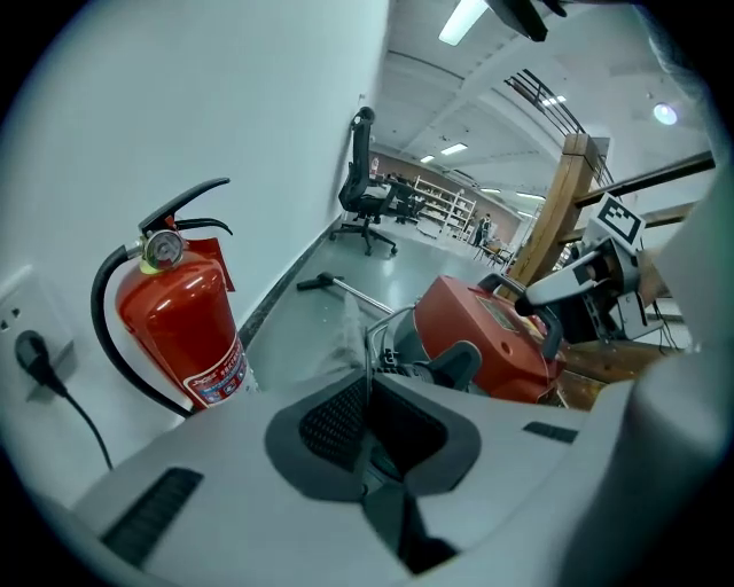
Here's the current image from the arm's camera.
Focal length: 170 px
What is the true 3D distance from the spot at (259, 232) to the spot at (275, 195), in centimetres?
About 13.5 centimetres apart.

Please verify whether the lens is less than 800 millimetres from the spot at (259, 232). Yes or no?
yes

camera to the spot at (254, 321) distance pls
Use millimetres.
502 millimetres or so.

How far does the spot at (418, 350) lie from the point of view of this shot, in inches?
Roughly 7.7 inches from the viewpoint.

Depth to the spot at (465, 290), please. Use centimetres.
Roughly 20.0 centimetres from the viewpoint.

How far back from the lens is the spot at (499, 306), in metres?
Around 0.206 metres.

